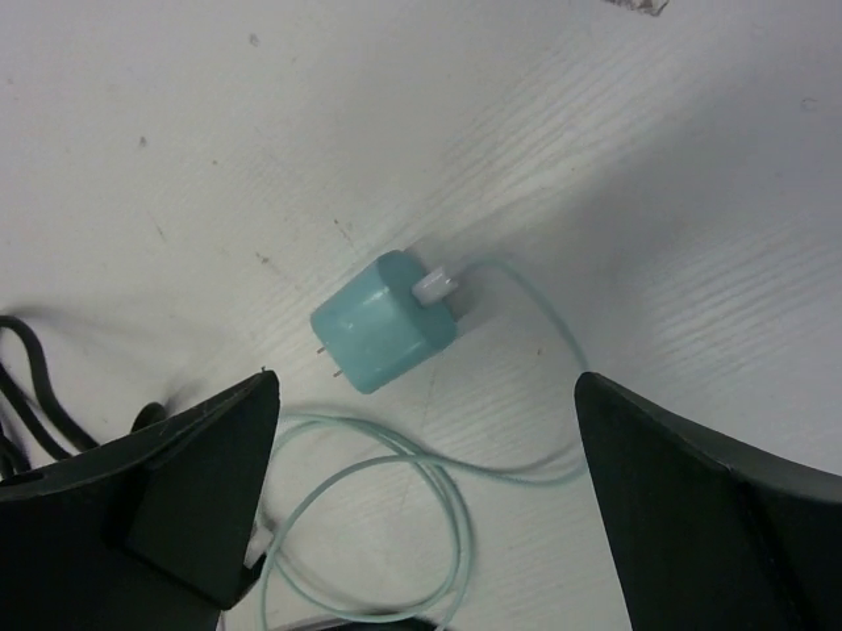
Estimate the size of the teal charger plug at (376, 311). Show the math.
Physical size ≈ 4.1 cm
Opposite edges: (355, 277), (411, 368)
Size in pixels = sqrt((411 - 355)^2 + (368 - 277)^2) = 107 px
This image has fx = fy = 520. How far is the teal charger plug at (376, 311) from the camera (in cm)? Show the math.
Distance = focal length * physical size / size in pixels = 520 * 4.1 / 107 = 19.9 cm
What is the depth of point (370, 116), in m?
0.21
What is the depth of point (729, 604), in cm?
7.5
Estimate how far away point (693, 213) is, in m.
0.18
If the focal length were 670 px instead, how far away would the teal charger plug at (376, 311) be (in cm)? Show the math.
Distance = focal length * physical size / size in pixels = 670 * 4.1 / 107 = 25.7 cm
